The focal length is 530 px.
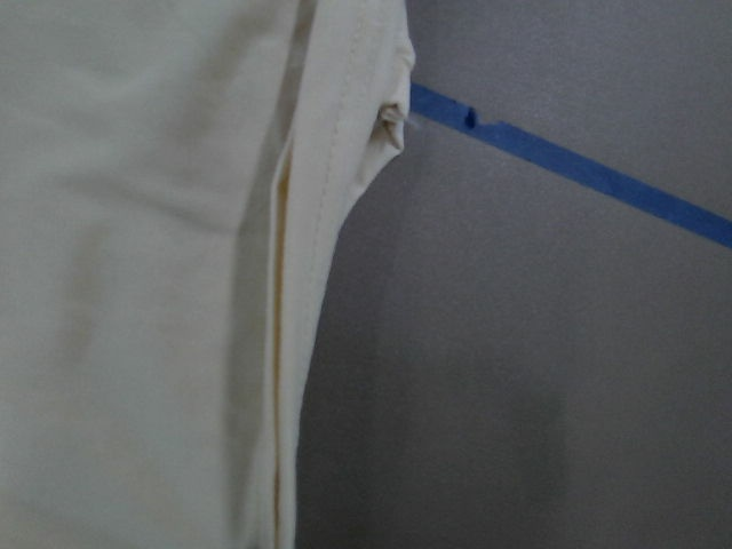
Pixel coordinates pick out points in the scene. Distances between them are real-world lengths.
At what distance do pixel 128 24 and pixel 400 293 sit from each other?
0.379 feet

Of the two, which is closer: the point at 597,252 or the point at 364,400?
the point at 364,400

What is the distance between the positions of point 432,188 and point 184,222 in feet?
0.260

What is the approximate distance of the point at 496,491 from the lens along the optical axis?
0.165 metres

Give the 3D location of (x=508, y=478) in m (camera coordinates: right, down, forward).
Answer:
(0.044, 0.065, 0.167)

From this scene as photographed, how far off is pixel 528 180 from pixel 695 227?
0.065 metres

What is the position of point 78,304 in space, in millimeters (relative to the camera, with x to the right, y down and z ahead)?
(-81, 9, 148)

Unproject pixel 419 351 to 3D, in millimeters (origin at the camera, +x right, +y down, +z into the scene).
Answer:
(16, 25, 167)

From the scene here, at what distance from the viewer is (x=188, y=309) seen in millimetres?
153

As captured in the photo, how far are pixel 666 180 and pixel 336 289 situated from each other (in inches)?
4.96

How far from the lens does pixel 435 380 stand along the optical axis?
0.167 meters

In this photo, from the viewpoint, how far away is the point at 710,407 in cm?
18.2

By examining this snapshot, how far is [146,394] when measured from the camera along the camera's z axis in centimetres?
14.8

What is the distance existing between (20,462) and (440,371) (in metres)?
0.120

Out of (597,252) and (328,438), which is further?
(597,252)

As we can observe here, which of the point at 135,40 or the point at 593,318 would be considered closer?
the point at 135,40

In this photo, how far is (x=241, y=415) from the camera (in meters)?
0.152

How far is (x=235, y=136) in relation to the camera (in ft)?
0.526

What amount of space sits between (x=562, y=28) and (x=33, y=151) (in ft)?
0.589

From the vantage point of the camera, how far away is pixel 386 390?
164mm

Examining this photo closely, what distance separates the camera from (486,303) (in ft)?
0.569
